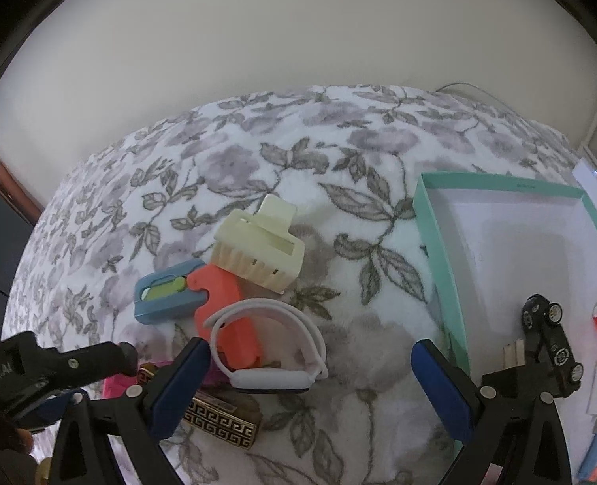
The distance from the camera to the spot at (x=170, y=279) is 153 mm.
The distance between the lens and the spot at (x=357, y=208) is 175 mm.
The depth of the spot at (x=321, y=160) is 209 mm.
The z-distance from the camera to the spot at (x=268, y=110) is 288 mm.
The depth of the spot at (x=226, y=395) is 121 mm.
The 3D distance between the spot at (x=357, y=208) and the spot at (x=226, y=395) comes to 156 mm.
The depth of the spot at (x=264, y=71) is 327 mm.
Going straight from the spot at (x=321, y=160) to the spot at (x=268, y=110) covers 142 mm.
